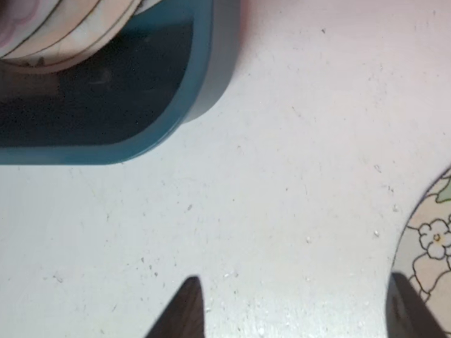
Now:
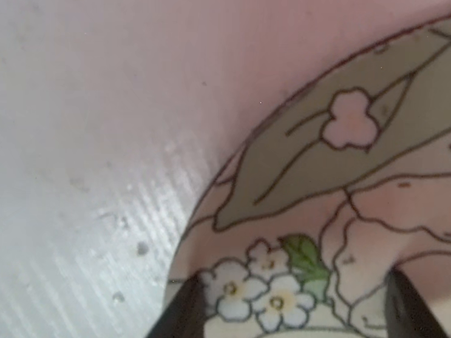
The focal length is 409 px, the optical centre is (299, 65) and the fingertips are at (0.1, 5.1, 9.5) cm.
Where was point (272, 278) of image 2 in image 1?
out of view
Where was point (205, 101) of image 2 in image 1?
[444, 140]
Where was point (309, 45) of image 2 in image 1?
out of view
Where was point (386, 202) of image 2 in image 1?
out of view
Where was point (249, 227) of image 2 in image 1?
out of view
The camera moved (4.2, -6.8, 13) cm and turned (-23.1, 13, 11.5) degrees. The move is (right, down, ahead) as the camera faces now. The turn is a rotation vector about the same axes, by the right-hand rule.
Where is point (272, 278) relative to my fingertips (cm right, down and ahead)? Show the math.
In image 1: out of view, so can't triangulate
Depth by eye: about 9.5 cm
Right of the camera: about -0.6 cm
Down from the camera: about 4.6 cm
From the fingertips = (right, down, depth) - fingertips = (-0.6, 4.6, 9.5) - (0.1, 5.1, 9.5) = (-0.7, -0.5, 0.0) cm
Between the fingers? yes
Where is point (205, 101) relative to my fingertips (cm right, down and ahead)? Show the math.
In image 1: (444, 140)
Lens distortion: small, but non-square pixels can throw off triangulation
Depth by eye: about 8.2 cm
Right of the camera = (x - centre x) * depth / focal length = (205 - 299) * 8.2 / 409 = -1.9 cm
Down from the camera = (y - centre y) * depth / focal length = (101 - 65) * 8.2 / 409 = 0.7 cm
From the fingertips = (right, down, depth) - fingertips = (-1.9, 0.7, 8.2) - (0.1, 5.1, 9.5) = (-2.0, -4.4, -1.3) cm
Between the fingers? no
